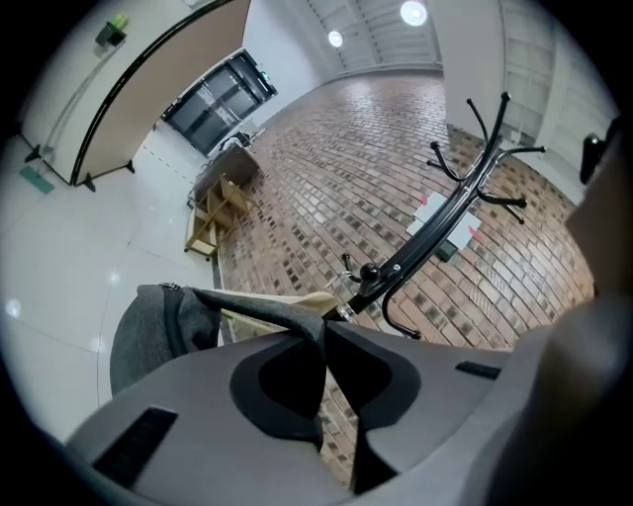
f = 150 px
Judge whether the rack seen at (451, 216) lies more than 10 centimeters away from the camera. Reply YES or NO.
YES
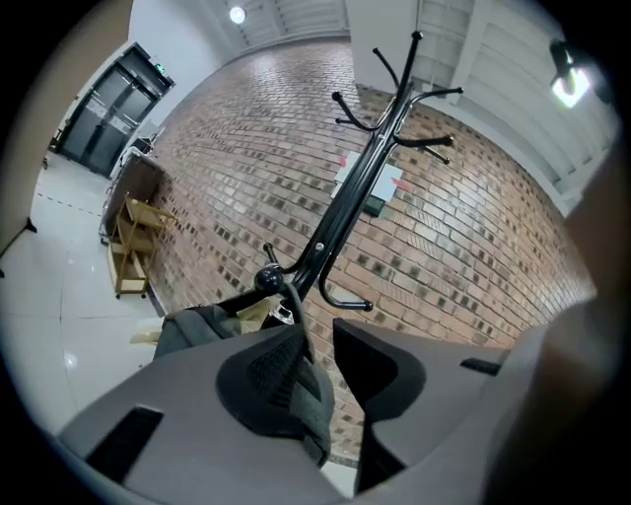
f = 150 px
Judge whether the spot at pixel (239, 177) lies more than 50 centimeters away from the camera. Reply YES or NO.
YES
